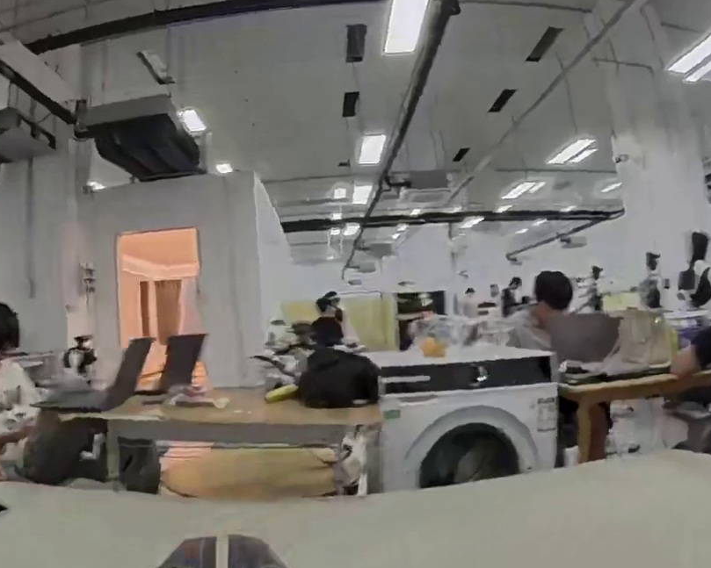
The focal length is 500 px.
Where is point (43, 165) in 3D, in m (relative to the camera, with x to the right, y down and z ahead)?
(-3.709, -1.550, 5.176)

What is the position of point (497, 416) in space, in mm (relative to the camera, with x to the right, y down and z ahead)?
(456, 396, 1507)

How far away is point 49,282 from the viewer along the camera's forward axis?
5038 millimetres

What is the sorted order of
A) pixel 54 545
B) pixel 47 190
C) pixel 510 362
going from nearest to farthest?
pixel 54 545
pixel 510 362
pixel 47 190

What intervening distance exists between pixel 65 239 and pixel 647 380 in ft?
18.85

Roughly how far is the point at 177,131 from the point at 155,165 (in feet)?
2.36

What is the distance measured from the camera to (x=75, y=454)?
1403mm

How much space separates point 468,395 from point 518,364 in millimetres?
192

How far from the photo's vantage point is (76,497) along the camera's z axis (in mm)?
979

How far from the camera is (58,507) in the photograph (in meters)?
0.90

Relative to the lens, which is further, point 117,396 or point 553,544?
point 117,396

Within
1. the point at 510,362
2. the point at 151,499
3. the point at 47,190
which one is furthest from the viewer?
the point at 47,190

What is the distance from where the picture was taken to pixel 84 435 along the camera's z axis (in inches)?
55.89

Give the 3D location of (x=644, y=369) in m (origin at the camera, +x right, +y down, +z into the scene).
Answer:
(1.013, 0.262, 1.568)

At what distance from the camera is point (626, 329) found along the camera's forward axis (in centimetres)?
172.5

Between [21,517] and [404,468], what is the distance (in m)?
1.08

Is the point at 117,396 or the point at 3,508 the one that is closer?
the point at 3,508

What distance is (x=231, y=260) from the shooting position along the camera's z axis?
595.9cm

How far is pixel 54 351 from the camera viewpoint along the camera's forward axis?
192.68 inches

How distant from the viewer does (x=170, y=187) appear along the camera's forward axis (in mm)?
5885

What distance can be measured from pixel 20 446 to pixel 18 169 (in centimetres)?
503.3

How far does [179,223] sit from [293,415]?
200.81 inches

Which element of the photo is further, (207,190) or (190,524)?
(207,190)
